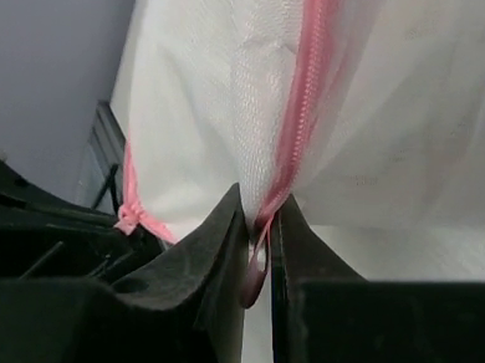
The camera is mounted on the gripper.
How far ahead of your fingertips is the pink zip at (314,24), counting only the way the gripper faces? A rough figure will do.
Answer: 0.01 meters.
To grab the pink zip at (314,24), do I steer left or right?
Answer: Right.
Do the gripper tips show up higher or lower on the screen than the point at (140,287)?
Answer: Higher.
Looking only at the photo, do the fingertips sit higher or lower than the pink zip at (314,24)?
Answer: Lower.
